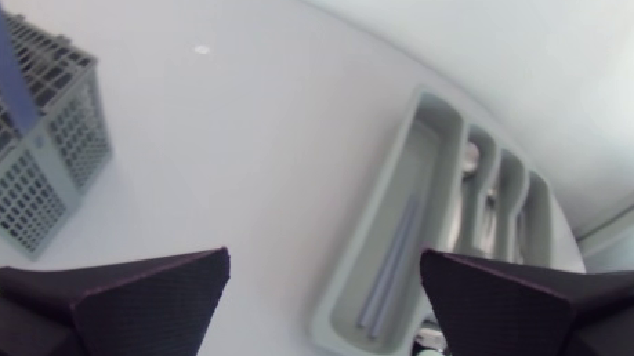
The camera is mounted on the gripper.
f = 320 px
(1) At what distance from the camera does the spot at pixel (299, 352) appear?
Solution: 23.8 cm
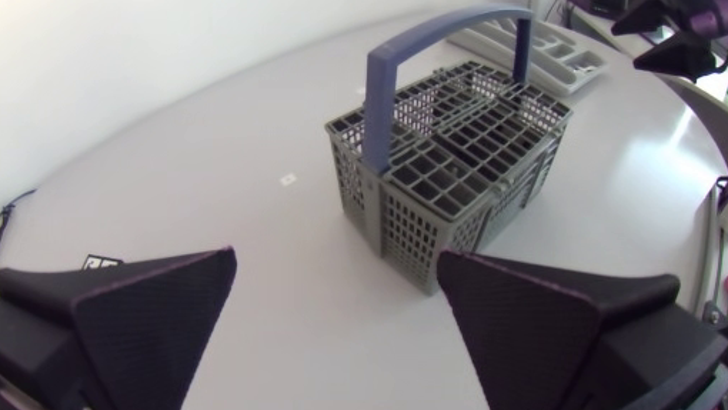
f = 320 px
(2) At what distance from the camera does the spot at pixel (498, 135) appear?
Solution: 25.8 cm
